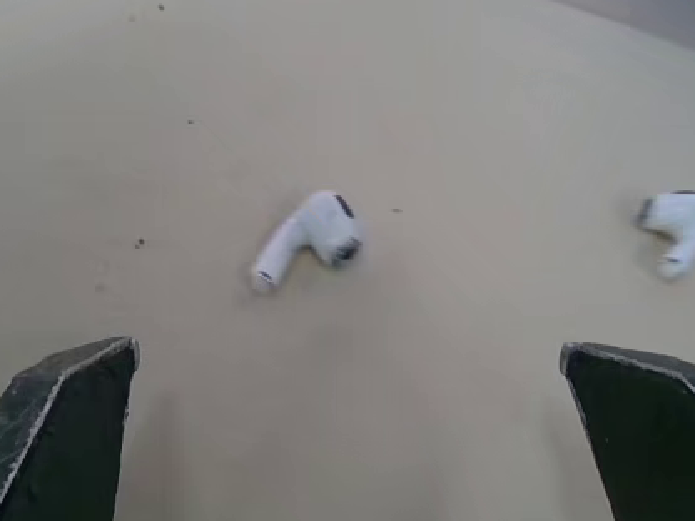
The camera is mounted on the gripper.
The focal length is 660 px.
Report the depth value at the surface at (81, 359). 8.2 cm
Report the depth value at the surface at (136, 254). 14.0 cm
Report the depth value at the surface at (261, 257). 14.4 cm
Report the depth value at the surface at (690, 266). 17.1 cm
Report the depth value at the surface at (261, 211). 15.6 cm
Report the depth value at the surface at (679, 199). 18.0 cm
